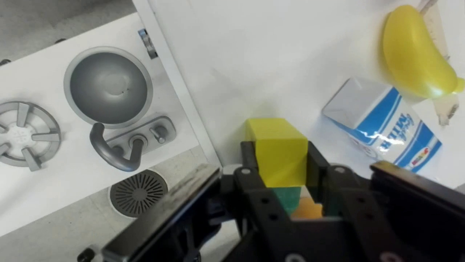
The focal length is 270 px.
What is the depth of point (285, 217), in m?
0.088
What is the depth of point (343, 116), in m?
0.215
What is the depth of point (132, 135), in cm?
56.3
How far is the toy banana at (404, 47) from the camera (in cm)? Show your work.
True span ≈ 7.5 cm
Opposite edges: (385, 18), (436, 97)
Span in pixels = sqrt((436 - 385)^2 + (97 - 18)^2) = 94 px
Distance = focal length * true span / span in pixels = 270 * 7.5 / 94 = 21.5 cm
